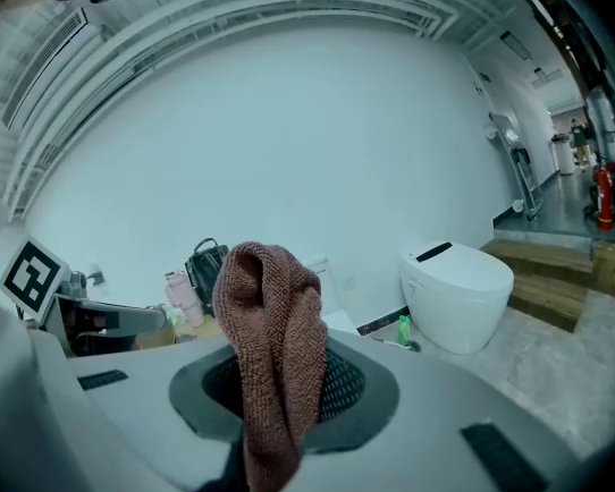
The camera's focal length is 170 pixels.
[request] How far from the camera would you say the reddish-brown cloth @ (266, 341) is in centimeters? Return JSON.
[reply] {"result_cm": 6.8}
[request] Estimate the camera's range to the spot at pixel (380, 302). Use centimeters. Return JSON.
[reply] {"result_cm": 113.7}
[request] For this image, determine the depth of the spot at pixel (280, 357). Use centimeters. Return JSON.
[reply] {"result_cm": 7.0}
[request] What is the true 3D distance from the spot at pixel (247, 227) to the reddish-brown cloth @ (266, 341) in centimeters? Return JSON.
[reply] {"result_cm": 99.8}
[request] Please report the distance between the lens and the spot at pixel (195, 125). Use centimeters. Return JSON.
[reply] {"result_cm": 86.1}
